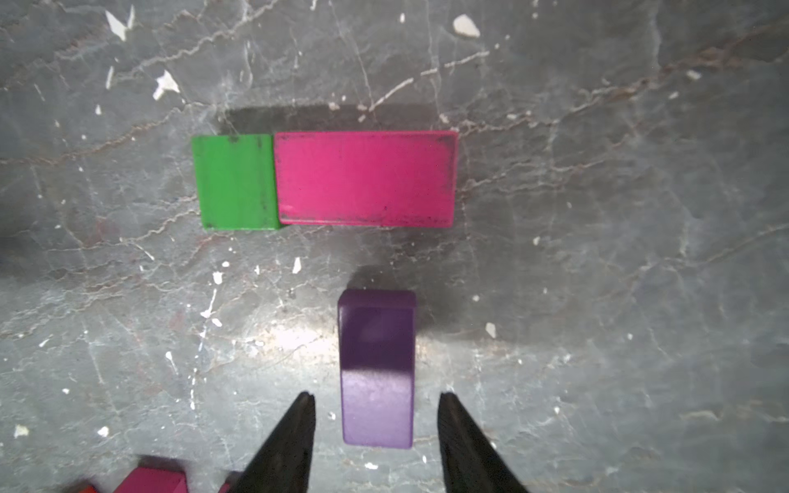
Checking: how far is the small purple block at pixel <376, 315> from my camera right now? Around 0.098 metres
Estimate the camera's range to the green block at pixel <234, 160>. Around 0.094 metres
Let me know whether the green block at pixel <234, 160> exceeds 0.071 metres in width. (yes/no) No
